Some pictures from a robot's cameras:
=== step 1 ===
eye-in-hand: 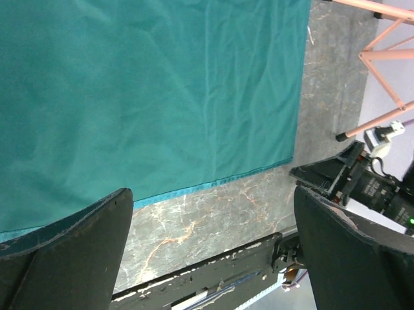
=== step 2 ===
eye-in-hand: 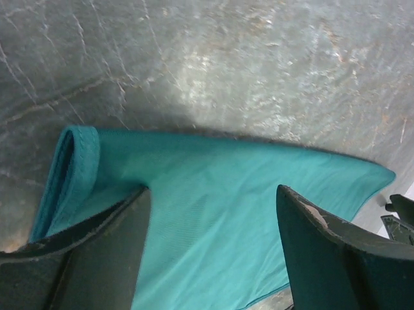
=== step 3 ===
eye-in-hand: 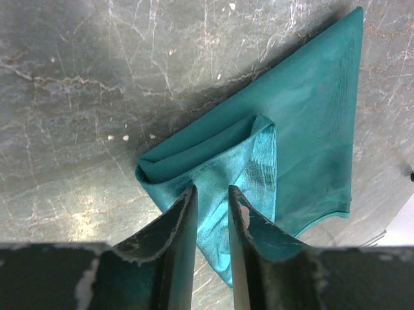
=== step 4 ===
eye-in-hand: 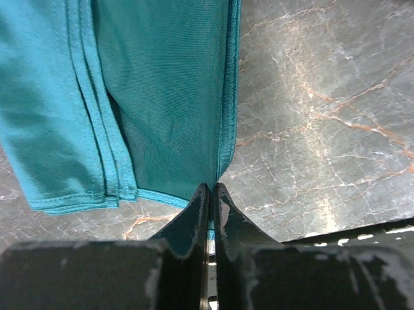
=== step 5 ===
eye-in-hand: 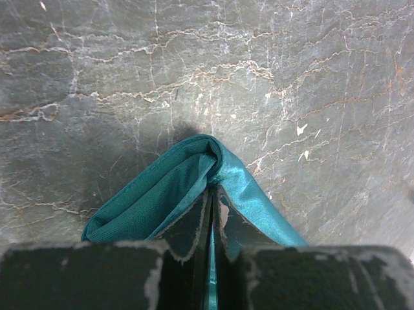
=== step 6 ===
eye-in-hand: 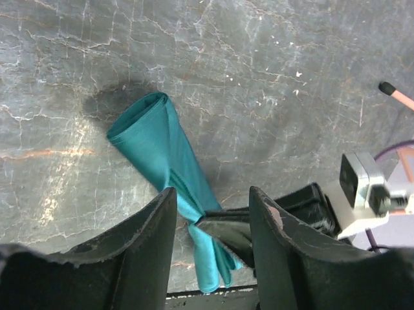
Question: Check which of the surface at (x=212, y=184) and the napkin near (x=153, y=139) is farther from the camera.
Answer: The surface at (x=212, y=184)

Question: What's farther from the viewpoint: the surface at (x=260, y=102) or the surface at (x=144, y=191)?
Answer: The surface at (x=260, y=102)

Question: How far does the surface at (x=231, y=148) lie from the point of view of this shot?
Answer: 35.2 centimeters

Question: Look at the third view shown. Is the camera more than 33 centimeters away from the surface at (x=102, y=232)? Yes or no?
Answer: No

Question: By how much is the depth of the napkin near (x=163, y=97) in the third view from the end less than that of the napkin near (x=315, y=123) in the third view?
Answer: 4.1 centimeters

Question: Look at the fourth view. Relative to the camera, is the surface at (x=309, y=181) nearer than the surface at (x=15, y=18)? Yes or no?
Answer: No

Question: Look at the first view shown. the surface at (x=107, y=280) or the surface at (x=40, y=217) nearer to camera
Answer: The surface at (x=107, y=280)

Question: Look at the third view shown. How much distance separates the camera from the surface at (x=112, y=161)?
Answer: 13.7 centimeters

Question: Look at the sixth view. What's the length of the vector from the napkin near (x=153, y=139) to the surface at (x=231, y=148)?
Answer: 14.3 centimeters

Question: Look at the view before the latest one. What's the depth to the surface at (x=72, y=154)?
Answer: 10.8 centimeters

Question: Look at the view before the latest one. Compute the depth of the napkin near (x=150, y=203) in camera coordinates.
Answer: 12.7 centimeters

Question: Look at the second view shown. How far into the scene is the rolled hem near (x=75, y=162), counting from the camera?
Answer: 11.0 centimeters

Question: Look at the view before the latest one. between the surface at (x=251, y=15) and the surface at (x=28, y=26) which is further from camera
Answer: The surface at (x=251, y=15)

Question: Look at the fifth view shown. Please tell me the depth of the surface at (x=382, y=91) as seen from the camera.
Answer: 24.1 centimeters

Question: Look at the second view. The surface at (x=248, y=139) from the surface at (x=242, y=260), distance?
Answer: 14.6 centimeters

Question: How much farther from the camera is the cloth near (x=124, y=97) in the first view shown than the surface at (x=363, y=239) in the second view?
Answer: 20.2 centimeters

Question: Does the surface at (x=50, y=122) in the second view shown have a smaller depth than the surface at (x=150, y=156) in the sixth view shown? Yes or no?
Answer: Yes

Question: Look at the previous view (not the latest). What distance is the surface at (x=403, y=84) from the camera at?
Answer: 26.1 centimeters

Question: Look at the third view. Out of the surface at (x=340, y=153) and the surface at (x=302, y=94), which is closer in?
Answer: The surface at (x=302, y=94)

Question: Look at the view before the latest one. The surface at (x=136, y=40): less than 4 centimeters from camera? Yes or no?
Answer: No

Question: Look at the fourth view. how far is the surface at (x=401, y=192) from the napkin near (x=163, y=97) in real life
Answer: 17.7 centimeters

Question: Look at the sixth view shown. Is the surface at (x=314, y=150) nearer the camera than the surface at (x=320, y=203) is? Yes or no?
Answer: No

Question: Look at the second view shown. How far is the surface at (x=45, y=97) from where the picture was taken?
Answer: 9.9 centimeters

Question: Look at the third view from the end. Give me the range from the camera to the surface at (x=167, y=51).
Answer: 15.8 centimeters

